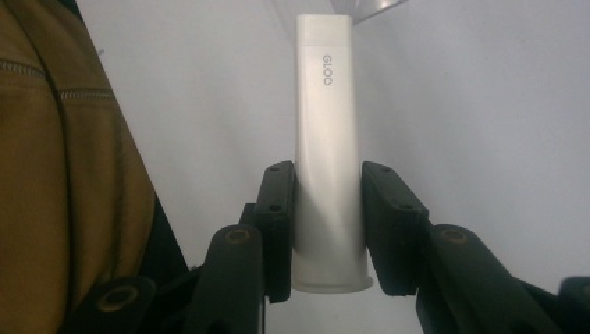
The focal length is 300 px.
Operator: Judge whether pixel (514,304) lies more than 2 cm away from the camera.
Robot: yes
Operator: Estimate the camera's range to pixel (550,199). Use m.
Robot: 0.221 m
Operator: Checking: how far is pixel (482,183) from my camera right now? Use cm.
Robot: 22.4 cm
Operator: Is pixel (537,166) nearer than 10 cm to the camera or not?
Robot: no
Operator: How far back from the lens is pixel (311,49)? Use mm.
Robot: 101 mm
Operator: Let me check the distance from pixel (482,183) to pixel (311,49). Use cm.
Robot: 18.9 cm
